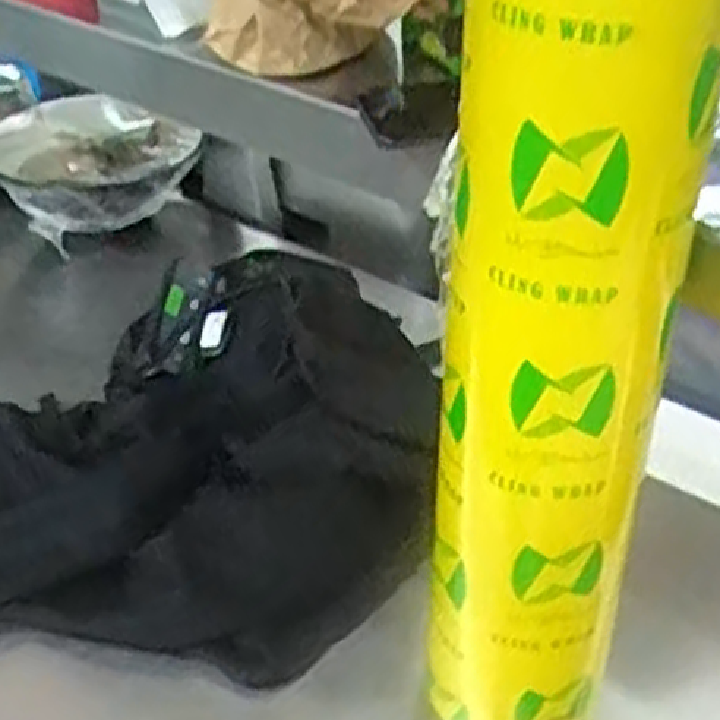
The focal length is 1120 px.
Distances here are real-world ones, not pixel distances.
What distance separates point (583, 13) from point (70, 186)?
71.6cm

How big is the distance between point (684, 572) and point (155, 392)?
417mm

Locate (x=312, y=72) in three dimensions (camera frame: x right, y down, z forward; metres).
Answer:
(-0.029, -0.172, 0.674)

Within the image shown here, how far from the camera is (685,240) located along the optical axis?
471 millimetres

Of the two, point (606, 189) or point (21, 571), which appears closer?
point (606, 189)

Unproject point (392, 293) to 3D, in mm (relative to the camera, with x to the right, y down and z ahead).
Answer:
(30, -60, 1008)

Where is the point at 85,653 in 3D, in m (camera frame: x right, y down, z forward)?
(-0.175, 0.187, 0.711)

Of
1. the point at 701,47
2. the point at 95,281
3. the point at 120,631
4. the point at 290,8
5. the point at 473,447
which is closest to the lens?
the point at 701,47

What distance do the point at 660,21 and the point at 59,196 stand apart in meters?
0.737

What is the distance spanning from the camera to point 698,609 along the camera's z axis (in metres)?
0.840

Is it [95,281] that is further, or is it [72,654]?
[95,281]

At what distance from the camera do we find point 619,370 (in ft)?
1.619

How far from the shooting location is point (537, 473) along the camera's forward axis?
1.714ft

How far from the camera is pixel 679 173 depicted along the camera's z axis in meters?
0.445

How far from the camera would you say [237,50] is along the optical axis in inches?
25.91

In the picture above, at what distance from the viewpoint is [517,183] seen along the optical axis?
44.6 cm

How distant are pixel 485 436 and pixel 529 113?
0.163 metres

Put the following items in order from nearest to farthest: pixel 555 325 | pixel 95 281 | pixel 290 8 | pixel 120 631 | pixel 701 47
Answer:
pixel 701 47 → pixel 555 325 → pixel 290 8 → pixel 120 631 → pixel 95 281

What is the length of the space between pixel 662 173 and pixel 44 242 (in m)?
0.791

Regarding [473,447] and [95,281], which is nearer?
[473,447]

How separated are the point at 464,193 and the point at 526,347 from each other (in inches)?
2.78

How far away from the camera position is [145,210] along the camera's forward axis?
3.642ft

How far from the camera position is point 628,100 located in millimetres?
415
